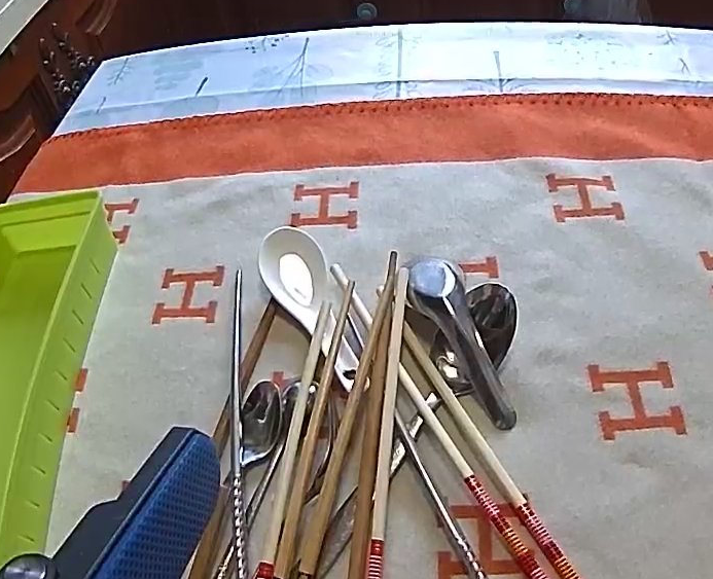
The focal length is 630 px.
What's nearer the camera in this picture, pixel (614, 45) or pixel (653, 550)?
Pixel (653, 550).

In three-dimensional space, how far apart are pixel (264, 106) and pixel (614, 45), in millimetres? A rough figure will do.
~316 mm.

I need the actual distance from pixel (653, 550) to pixel (298, 545), not the on-screen one. I need it in millimetres. A rough figure will do.
~171 mm.

Relative to the camera, is pixel (134, 440) nearer than pixel (264, 106)? Return a boolean.
True

Estimate the distance that separates pixel (413, 133) and pixel (559, 468). I need it in millimetres. A rough figure will do.
~271 mm.

What depth would a depth sensor at the camera report for pixel (413, 133), in millimetres? A rough figure will do.
~460 mm.

